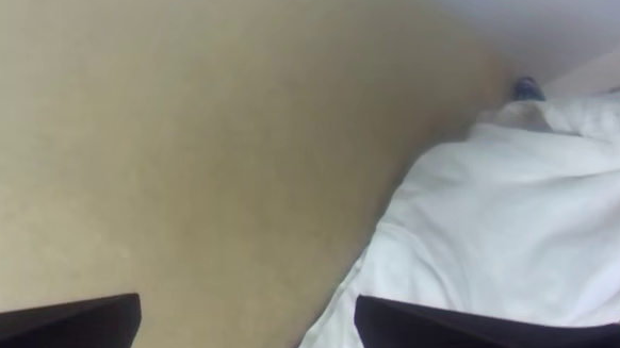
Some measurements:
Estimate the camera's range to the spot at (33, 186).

approximately 13.4 centimetres

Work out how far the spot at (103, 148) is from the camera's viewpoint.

approximately 16.2 centimetres

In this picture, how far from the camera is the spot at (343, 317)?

approximately 20.0 centimetres

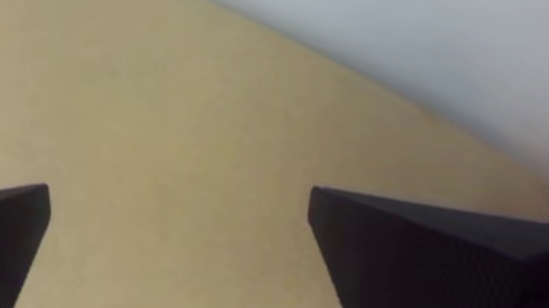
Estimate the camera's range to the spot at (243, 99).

approximately 42.3 centimetres

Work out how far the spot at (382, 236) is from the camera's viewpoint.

approximately 8.5 centimetres

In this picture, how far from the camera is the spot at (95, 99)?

approximately 32.7 centimetres

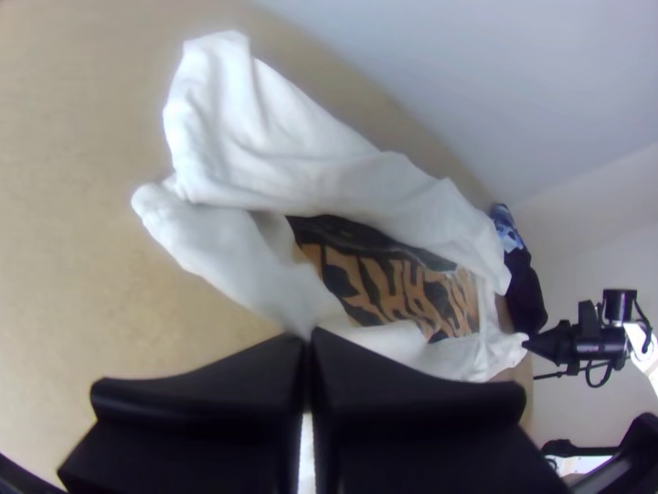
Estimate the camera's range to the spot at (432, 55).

approximately 57.3 centimetres

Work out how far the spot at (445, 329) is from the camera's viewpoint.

approximately 37.2 centimetres

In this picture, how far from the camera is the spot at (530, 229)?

approximately 113.5 centimetres

